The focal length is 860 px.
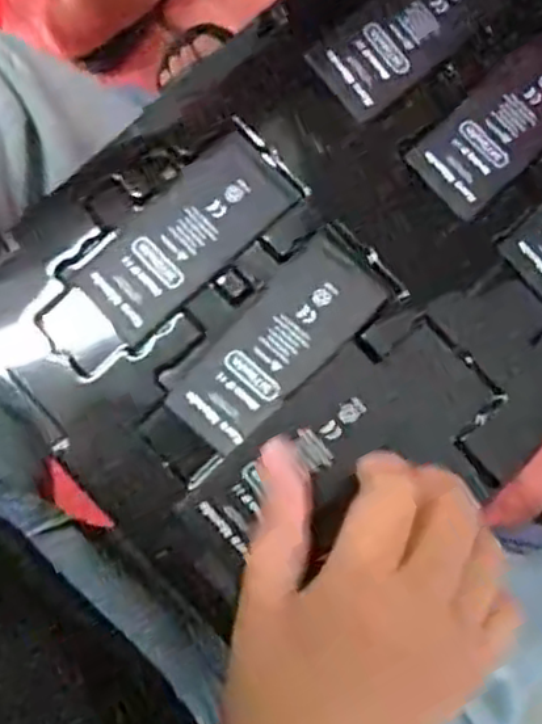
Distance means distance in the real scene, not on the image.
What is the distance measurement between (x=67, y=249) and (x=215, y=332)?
0.242 feet

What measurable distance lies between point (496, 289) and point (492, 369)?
3.6cm

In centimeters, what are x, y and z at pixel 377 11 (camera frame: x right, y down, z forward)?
(4.9, -16.3, 38.1)

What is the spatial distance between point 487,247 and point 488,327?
0.120ft

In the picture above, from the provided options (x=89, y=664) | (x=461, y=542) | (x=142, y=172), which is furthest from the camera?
(x=142, y=172)

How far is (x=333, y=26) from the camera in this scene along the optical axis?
1.252 ft

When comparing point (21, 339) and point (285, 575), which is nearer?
point (285, 575)

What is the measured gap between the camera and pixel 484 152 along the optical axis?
38.6 cm

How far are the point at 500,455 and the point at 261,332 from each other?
11.9 cm

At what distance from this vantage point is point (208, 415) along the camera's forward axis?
37.2cm

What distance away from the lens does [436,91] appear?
0.39 meters

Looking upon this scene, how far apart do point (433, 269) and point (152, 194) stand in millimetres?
129

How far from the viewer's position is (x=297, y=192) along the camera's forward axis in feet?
1.25

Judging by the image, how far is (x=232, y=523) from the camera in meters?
0.36

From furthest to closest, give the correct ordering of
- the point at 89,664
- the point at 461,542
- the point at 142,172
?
1. the point at 142,172
2. the point at 89,664
3. the point at 461,542

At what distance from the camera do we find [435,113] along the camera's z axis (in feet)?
1.27

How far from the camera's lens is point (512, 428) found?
380 millimetres

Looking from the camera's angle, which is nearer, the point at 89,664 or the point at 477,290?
the point at 89,664

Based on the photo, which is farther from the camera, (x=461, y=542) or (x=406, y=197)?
(x=406, y=197)

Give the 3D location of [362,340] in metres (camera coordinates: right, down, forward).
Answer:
(0.040, -0.010, 0.373)

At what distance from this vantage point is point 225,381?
1.222 ft

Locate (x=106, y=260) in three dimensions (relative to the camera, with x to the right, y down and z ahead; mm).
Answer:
(-71, -45, 377)

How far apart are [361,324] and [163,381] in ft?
0.29
